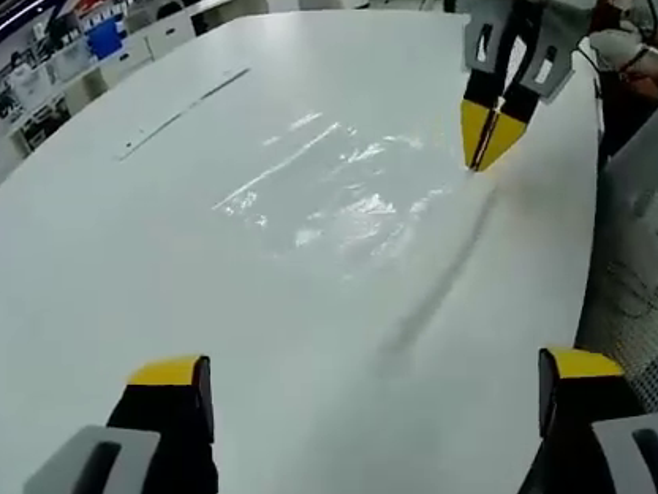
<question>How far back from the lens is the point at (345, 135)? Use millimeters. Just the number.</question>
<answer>347</answer>
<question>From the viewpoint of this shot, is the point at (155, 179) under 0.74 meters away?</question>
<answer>Yes</answer>
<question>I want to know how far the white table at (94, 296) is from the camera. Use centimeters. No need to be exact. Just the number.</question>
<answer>27</answer>
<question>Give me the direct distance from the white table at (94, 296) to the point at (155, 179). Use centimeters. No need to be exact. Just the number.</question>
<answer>17</answer>
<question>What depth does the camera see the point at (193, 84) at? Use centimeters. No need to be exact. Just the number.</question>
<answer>58</answer>
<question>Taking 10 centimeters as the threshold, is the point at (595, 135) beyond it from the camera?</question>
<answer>Yes</answer>
